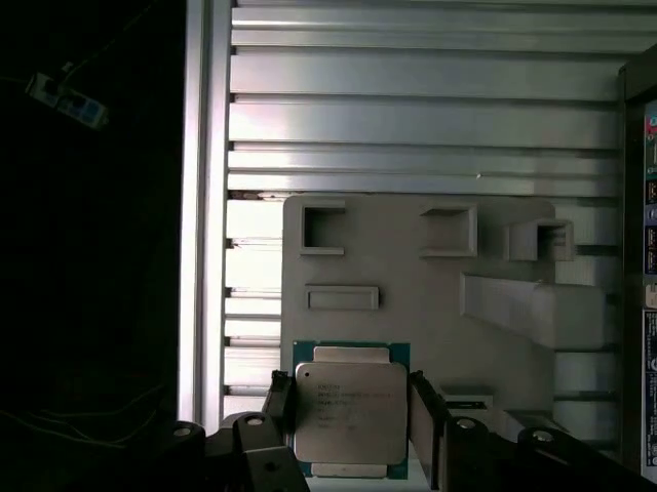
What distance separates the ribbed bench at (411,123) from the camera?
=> 329 mm
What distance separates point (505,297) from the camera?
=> 241 mm
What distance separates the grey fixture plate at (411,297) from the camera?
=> 321 mm
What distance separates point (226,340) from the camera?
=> 331 mm
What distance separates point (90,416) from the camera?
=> 1168 mm
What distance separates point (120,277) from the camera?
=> 1169 mm
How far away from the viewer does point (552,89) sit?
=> 328 mm
